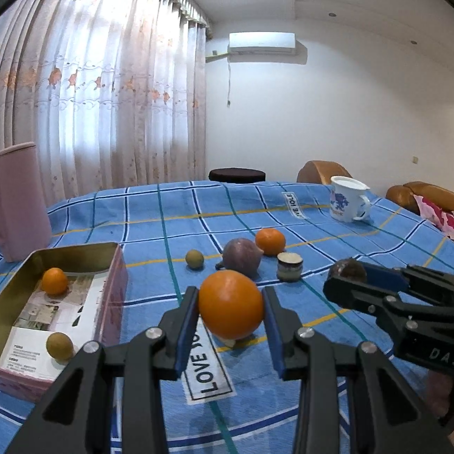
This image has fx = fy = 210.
From the lens, the small green fruit located at (194, 257) is about 11.0 inches away.
As the crow flies, the small green fruit located at (194, 257) to the small jar located at (289, 263) is 4.8 inches.
The true width of the small jar is 1.3 inches.
